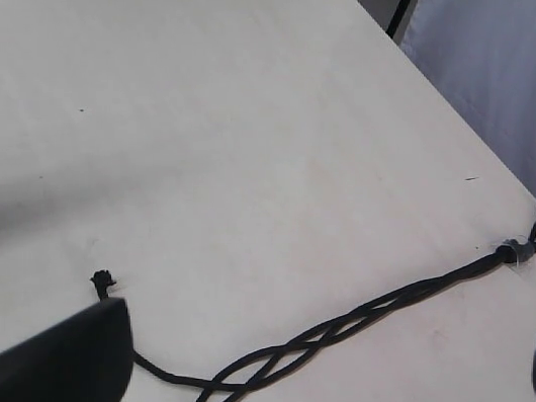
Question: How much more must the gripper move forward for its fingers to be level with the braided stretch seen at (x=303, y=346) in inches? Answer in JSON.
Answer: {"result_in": 11.9}

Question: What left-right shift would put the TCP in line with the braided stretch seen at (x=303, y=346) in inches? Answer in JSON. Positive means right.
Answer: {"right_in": -0.6}

